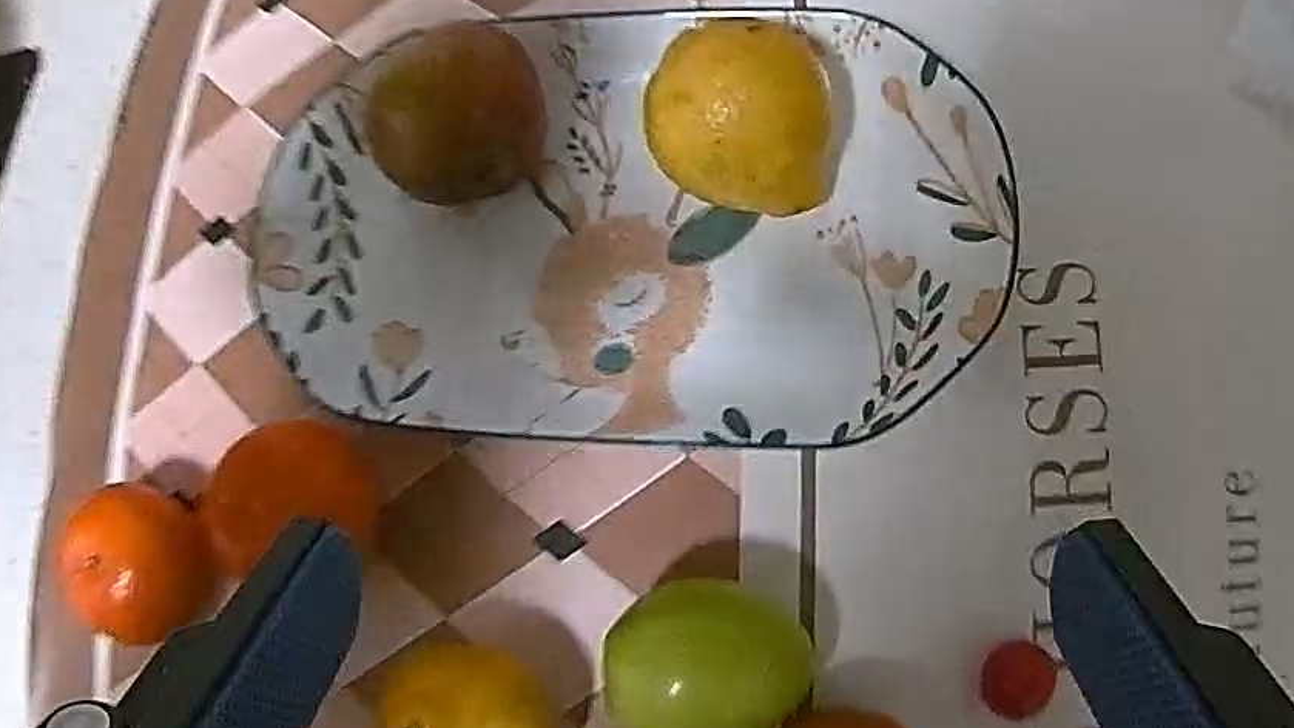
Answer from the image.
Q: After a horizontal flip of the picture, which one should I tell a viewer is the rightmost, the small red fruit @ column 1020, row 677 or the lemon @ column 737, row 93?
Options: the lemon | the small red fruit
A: the lemon
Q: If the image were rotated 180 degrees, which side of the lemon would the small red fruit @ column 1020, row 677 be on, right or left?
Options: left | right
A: left
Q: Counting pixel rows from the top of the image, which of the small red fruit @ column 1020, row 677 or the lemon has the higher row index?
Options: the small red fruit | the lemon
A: the small red fruit
